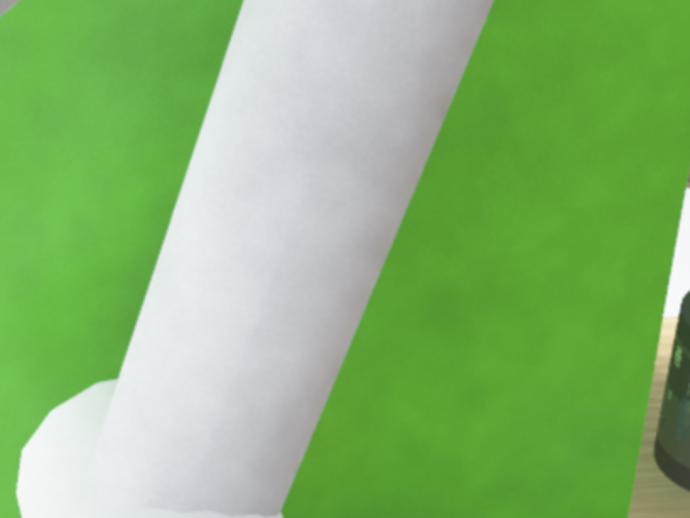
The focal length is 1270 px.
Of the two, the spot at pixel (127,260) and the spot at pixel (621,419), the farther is the spot at pixel (621,419).
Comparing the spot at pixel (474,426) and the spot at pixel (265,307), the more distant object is the spot at pixel (474,426).
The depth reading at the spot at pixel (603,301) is 19.0 inches.
